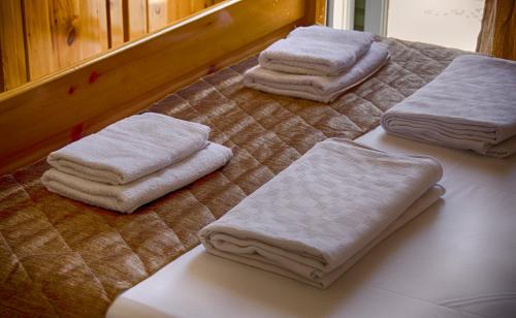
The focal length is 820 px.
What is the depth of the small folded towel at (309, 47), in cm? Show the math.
Edges: (258, 61), (373, 37)
True size ≈ 35.6 cm
Size in the image = √((373 - 258)² + (61 - 37)²) = 117 px
Depth = focal length × true size / size in the image = 820 × 35.6 / 117 = 249.5 cm
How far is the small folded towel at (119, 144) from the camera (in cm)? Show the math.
Edges: (47, 160), (209, 129)
True size ≈ 37.8 cm
Size in the image = √((209 - 47)² + (160 - 129)²) = 165 px
Depth = focal length × true size / size in the image = 820 × 37.8 / 165 = 187.9 cm
